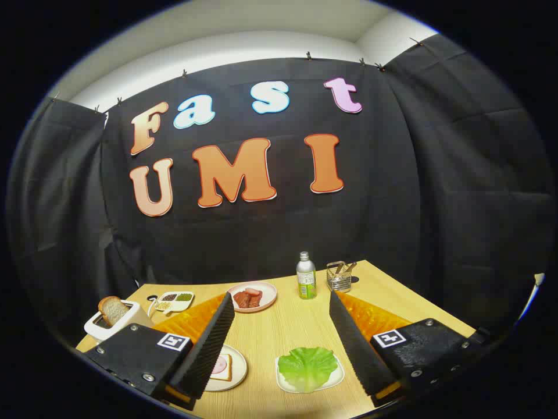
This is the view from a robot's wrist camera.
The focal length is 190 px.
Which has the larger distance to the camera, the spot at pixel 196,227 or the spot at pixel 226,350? spot at pixel 196,227
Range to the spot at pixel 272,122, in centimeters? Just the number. 80
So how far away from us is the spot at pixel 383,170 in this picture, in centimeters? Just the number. 79
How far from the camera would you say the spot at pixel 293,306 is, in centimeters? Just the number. 56
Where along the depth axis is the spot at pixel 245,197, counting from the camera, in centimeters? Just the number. 84
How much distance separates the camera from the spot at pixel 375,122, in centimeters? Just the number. 78
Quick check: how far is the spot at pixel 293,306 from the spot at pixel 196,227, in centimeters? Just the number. 61
